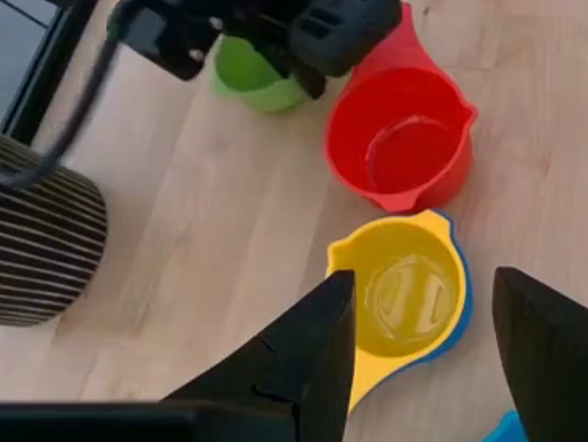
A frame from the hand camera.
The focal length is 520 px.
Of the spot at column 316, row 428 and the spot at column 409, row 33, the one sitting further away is the spot at column 409, row 33.
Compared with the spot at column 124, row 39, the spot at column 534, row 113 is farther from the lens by 41 mm.
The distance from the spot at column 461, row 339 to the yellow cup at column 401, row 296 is 42 mm.
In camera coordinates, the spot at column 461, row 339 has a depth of 288 mm.
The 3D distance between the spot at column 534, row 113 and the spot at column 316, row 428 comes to 295 mm.
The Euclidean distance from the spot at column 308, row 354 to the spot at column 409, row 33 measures 282 mm.
